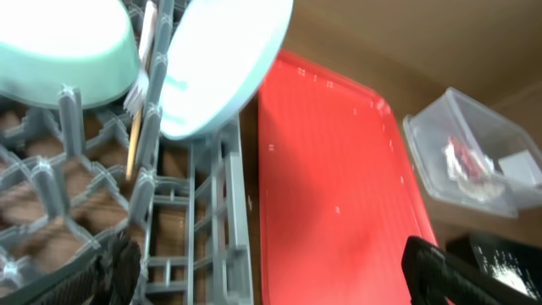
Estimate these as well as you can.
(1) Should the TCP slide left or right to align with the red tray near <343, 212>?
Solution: Right
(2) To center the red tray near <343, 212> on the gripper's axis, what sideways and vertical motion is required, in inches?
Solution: 3.8 inches right / 6.4 inches down
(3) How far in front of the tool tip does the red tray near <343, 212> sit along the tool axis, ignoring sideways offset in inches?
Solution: 8.9 inches
